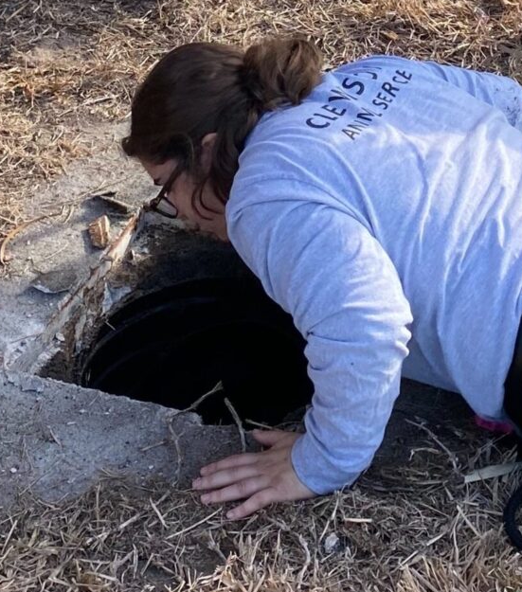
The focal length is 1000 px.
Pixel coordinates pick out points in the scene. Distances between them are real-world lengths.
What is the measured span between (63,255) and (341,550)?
1.23 m

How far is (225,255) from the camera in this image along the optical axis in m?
3.07

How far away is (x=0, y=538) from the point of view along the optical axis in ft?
6.81

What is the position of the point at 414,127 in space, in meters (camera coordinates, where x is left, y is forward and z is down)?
(-0.31, 2.05, -0.35)

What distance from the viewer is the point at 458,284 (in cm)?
198

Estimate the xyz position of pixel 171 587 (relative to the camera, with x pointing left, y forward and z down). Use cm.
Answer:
(18, 196, 57)

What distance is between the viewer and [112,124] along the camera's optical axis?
3.27 metres

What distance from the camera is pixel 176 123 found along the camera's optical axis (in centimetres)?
202

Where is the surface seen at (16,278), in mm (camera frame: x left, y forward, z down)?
(662, 2705, -46)

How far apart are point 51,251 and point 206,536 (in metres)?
1.09

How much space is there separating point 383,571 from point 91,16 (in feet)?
8.34

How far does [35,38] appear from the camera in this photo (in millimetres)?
3624

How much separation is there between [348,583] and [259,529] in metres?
0.22

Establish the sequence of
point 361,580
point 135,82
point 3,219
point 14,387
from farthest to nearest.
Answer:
point 135,82 → point 3,219 → point 14,387 → point 361,580

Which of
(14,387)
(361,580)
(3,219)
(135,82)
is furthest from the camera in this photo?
(135,82)

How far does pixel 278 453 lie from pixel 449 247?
1.84ft

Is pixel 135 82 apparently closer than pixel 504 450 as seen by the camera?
No

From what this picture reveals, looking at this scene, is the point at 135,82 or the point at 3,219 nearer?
the point at 3,219

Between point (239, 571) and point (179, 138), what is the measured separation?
869 millimetres

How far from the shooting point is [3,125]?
3200 mm

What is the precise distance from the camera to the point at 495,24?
360 centimetres

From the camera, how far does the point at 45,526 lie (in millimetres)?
2088

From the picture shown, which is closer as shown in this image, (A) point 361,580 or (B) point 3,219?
(A) point 361,580
